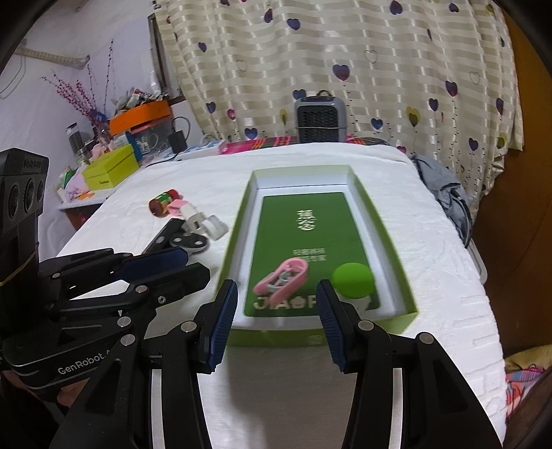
[request] What depth would a depth sensor at the camera report for the spot at pixel (203, 73), in inches?
[reply] Its depth is about 23.1 inches.
[request] how far past the spot at pixel (327, 399) is the spot at pixel (255, 263), depth-wise
Use inches.
[reply] About 4.1 inches.
[request] What depth would a depth sensor at the camera report for the spot at pixel (139, 251), in inches?
[reply] Its depth is about 10.3 inches.
[request] Could you figure out which of the spot at pixel (344, 320) and the spot at pixel (231, 183) is farther away?
[reply] The spot at pixel (231, 183), I'd say.
[request] If I'm looking through this camera, how far away is the spot at pixel (331, 77), in inches?
[reply] Somewhere near 22.2 inches.
